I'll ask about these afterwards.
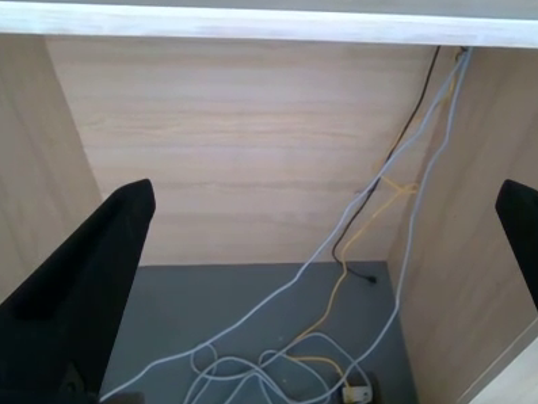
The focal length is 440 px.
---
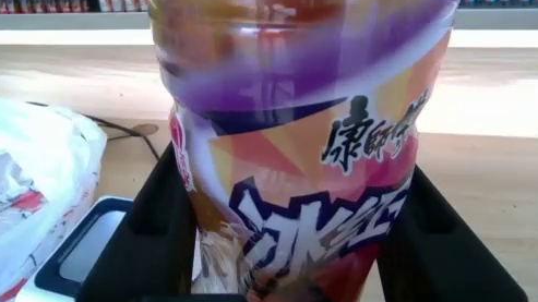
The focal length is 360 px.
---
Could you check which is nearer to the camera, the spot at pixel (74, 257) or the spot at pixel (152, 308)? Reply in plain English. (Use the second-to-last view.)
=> The spot at pixel (74, 257) is closest.
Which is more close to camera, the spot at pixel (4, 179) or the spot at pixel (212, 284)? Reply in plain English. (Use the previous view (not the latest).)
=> The spot at pixel (4, 179) sits closer.
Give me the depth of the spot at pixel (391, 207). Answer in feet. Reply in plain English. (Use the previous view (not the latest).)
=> 3.8ft or so.
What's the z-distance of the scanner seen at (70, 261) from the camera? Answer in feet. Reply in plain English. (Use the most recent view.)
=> The depth is 0.9ft.
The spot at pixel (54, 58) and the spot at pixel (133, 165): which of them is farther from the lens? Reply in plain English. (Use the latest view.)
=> The spot at pixel (54, 58) is more distant.
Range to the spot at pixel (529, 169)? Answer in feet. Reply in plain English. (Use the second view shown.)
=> Depth: 1.6ft.
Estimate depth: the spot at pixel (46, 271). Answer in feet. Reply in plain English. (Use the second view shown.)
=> Roughly 0.8ft.
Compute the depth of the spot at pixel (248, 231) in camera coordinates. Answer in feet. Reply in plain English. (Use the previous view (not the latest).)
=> 4.0ft from the camera.
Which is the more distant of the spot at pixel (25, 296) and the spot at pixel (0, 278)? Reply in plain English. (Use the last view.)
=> The spot at pixel (0, 278) lies farther out.
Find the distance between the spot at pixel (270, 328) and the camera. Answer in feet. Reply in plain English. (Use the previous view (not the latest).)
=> The spot at pixel (270, 328) sits about 3.9ft away.
